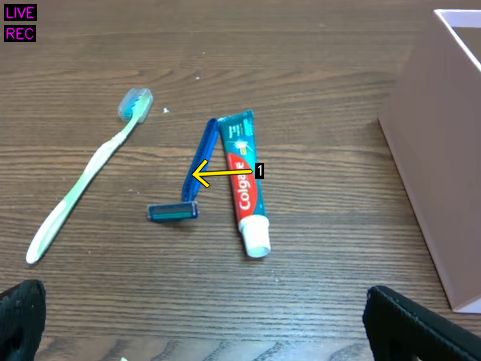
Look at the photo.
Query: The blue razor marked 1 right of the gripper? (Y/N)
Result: N
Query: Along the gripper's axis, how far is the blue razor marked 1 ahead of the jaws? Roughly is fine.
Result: ~7 inches
